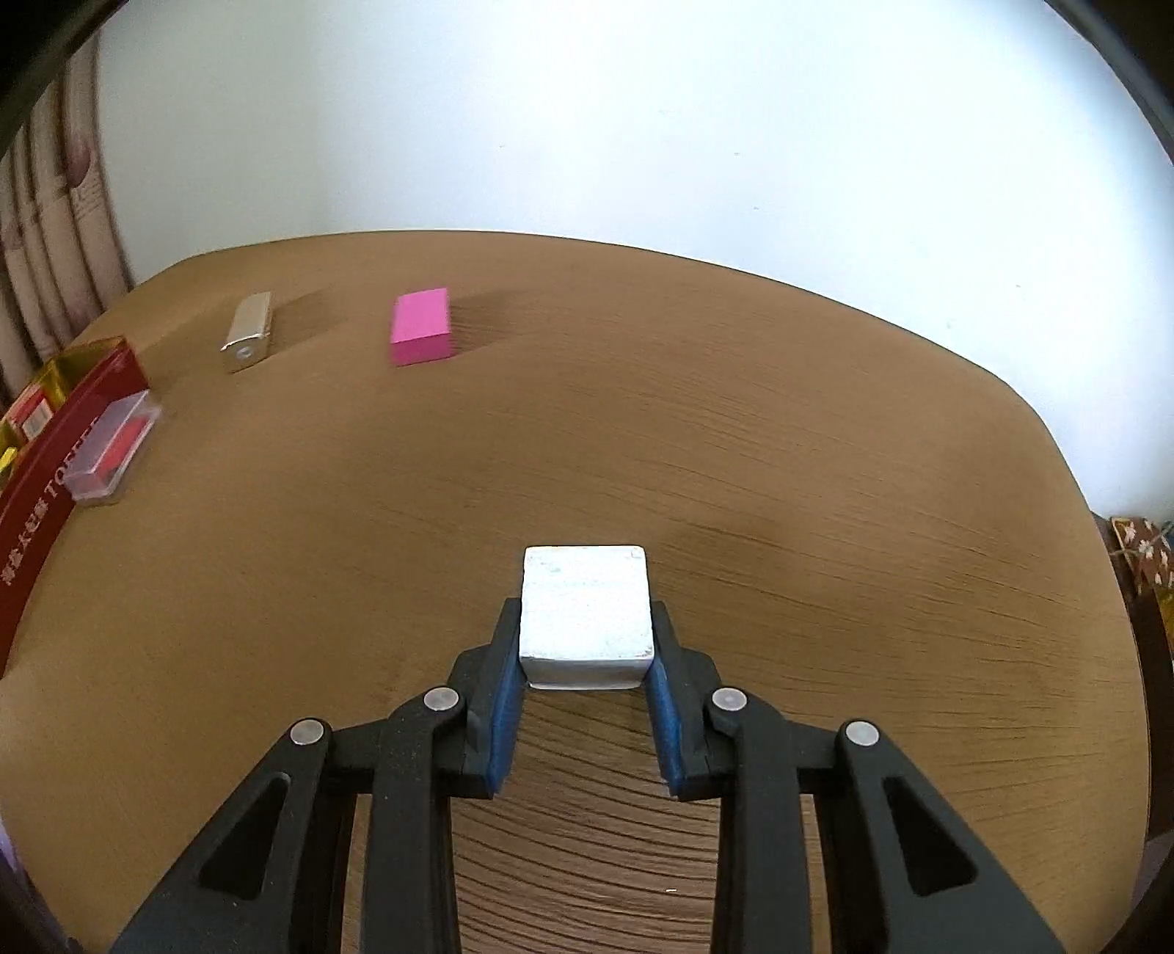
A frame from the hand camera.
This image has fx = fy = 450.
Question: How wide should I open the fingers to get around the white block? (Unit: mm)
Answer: 28

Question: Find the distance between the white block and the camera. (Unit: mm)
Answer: 99

